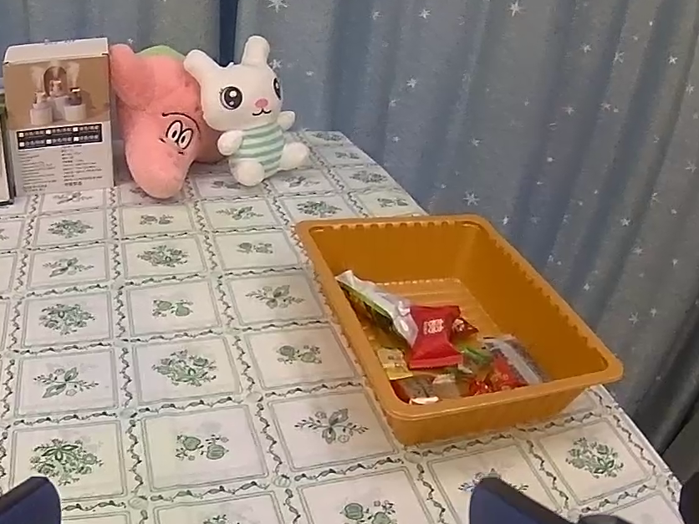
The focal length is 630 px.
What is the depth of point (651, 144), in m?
1.039
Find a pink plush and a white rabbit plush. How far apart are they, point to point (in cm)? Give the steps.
Pink plush: at (160, 130), depth ≈ 76.1 cm
White rabbit plush: at (253, 113), depth ≈ 75.7 cm
Difference across the image ≈ 12.0 cm
Depth difference = 76.1 - 75.7 = 0.4 cm
Total distance = √(difference across the image² + depth difference²) = √(12.0² + 0.4²) = 12.0 cm
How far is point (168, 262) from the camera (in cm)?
64.7
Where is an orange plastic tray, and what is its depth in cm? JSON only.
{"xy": [524, 271], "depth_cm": 56.1}
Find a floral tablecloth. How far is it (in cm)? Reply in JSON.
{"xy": [81, 380], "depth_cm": 50.3}
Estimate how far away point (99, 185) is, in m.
0.782
